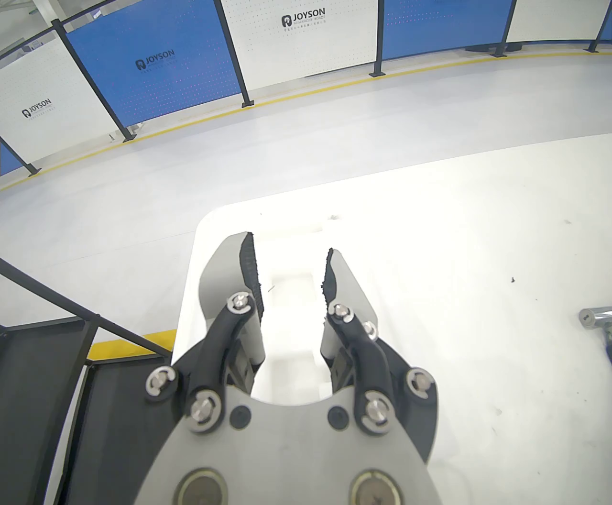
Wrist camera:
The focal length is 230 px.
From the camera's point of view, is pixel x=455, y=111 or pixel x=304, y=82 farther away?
Pixel x=304, y=82 is the more distant one.

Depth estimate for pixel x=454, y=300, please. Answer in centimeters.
Pixel x=454, y=300 sits about 24.2 cm away.

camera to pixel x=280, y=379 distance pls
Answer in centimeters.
Estimated at 18.3 cm.

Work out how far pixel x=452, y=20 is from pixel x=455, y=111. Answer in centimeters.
approx 135.0 cm

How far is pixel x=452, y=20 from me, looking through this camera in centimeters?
The depth is 203.7 cm.

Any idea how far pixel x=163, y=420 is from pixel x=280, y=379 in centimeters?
I'd say 13.6 cm.

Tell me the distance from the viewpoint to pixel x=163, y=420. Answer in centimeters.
I'd estimate 6.1 cm.

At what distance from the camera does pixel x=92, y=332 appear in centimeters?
Roughly 54.4 cm from the viewpoint.

